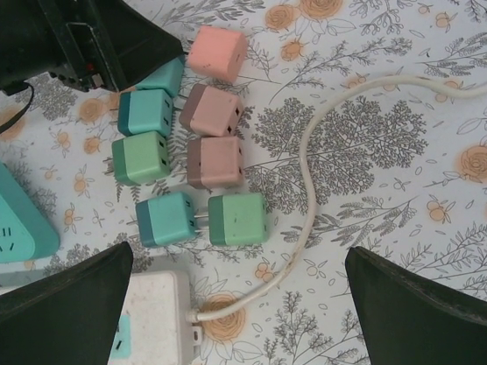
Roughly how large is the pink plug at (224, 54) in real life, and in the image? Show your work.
Real size ~ 4.9 cm
Endpoints: (192, 46), (244, 59)
Apparent size = sqrt((244 - 192)**2 + (59 - 46)**2) = 54 px
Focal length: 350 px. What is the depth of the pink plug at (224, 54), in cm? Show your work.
Distance = focal length * real size / apparent size = 350 * 4.9 / 54 = 31.8 cm
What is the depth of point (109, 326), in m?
0.13
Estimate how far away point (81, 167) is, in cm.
35.6
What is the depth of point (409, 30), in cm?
29.8
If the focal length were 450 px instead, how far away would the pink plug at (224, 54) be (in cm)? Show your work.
Distance = focal length * real size / apparent size = 450 * 4.9 / 54 = 40.8 cm
